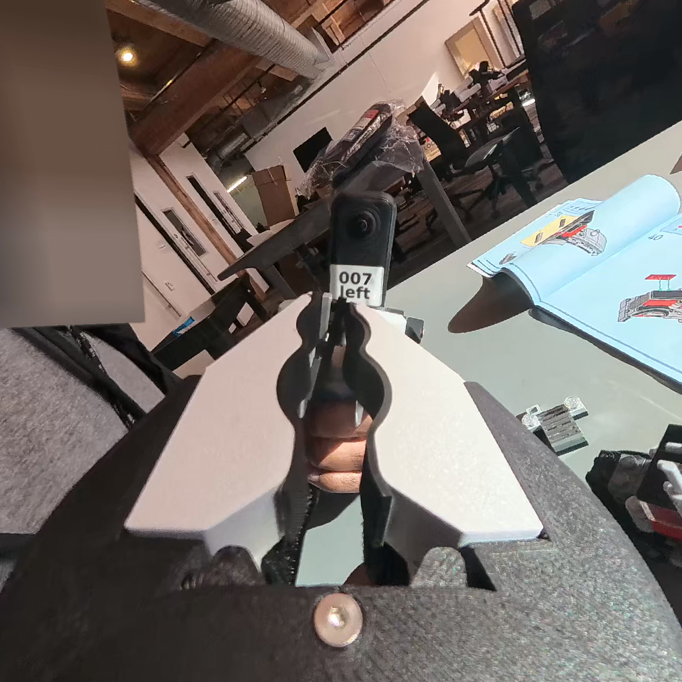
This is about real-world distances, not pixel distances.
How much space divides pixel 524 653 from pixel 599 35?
149.4 centimetres

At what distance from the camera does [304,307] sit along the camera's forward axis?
0.121 meters

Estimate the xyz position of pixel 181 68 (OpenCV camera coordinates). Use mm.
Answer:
(-1920, -3287, 4921)

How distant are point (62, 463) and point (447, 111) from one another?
4.412m

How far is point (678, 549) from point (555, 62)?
145.0 cm

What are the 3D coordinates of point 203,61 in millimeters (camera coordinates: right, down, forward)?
(-1600, -3247, 4756)

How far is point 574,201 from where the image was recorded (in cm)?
46.5

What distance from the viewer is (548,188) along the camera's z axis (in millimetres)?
2981

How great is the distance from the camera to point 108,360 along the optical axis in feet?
0.924

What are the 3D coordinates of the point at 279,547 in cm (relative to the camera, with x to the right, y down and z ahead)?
(-4.4, 14.7, 29.4)

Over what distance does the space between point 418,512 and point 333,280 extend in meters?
0.243

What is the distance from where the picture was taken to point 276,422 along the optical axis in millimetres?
83

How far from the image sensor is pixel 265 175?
2577 millimetres

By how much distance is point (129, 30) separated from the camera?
404.6 cm

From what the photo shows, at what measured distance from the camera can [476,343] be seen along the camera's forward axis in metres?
0.352

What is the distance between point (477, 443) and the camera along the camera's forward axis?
0.080 metres

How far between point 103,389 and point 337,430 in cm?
15.1
